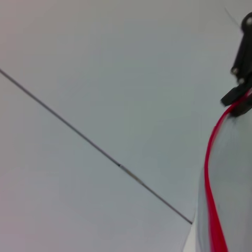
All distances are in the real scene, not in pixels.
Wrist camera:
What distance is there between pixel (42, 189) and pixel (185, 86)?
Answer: roughly 11.7 inches
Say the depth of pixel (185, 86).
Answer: roughly 21.3 inches
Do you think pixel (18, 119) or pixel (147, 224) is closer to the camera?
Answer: pixel (18, 119)
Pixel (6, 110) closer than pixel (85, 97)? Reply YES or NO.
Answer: YES
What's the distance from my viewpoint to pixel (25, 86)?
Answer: roughly 14.4 inches
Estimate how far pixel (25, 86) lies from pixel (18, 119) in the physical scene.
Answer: roughly 1.5 inches
